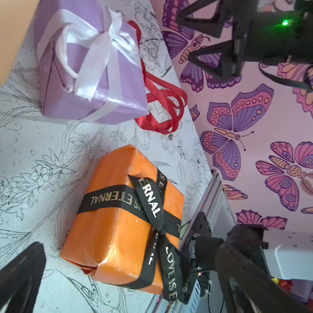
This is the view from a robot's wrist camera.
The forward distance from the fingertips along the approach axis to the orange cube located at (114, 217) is 2.8 inches.
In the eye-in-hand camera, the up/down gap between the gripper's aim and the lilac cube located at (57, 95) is 2.2 inches up.
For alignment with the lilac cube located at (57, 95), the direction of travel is left.
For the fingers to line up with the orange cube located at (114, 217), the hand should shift 0.7 inches left.
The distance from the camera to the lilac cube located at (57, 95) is 7.4 inches.
